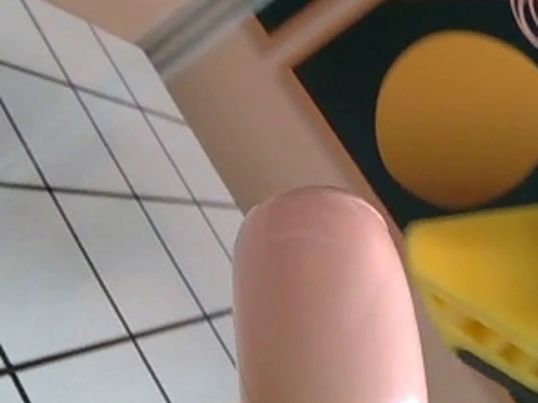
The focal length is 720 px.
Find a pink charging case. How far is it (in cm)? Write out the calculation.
Location: (332, 392)
Edge pixels: (241, 400), (426, 381)
Apparent size = √((426 - 241)² + (400 - 381)²) = 186 px
Physical size ≈ 2.0 cm
Distance from the camera = focal length · physical size / apparent size = 720 · 2.0 / 186 = 7.7 cm
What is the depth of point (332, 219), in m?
0.082
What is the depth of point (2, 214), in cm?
36.6
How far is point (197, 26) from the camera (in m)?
0.785
